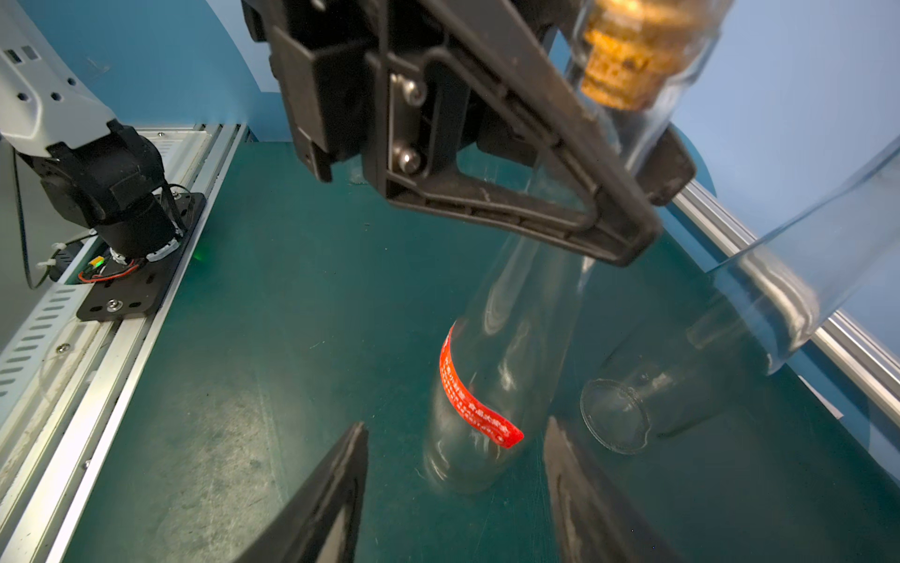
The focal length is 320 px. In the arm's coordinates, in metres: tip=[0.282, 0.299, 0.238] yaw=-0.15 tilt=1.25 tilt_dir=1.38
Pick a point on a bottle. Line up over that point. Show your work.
Bottle: pixel (642, 45)
Spot straight below the gripper: (413, 541)
Offset right in the image ~ 0.027 m
Offset up in the image ~ 0.047 m
Image right, in the arm's axes = (cos(yaw), sin(yaw)) = (cos(-0.15), sin(-0.15)) = (0.989, -0.149)
Image up, in the arm's axes = (-sin(yaw), cos(yaw)) = (0.149, 0.989)
Move = offset right * image right + offset up * image up = 0.027 * (0.989, -0.149) + 0.047 * (0.149, 0.989) = (0.034, 0.042) m
New position = tip + move = (0.282, 0.299) + (0.034, 0.042) = (0.316, 0.341) m
Length of the move = sqrt(0.034**2 + 0.042**2) = 0.054 m
Lined up before moving (within 0.02 m)? 0.054 >= 0.02, so no
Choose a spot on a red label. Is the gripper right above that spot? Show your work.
Red label: pixel (485, 421)
Spot straight below the gripper: (413, 541)
Offset right in the image ~ 0.030 m
Offset up in the image ~ 0.037 m
Image right, in the arm's axes = (cos(yaw), sin(yaw)) = (cos(-0.15), sin(-0.15)) = (0.989, -0.149)
Image up, in the arm's axes = (-sin(yaw), cos(yaw)) = (0.149, 0.989)
Move = offset right * image right + offset up * image up = 0.030 * (0.989, -0.149) + 0.037 * (0.149, 0.989) = (0.035, 0.032) m
New position = tip + move = (0.282, 0.299) + (0.035, 0.032) = (0.317, 0.331) m
Length of the move = sqrt(0.035**2 + 0.032**2) = 0.047 m
Lined up (within 0.02 m)? 0.047 >= 0.02, so no
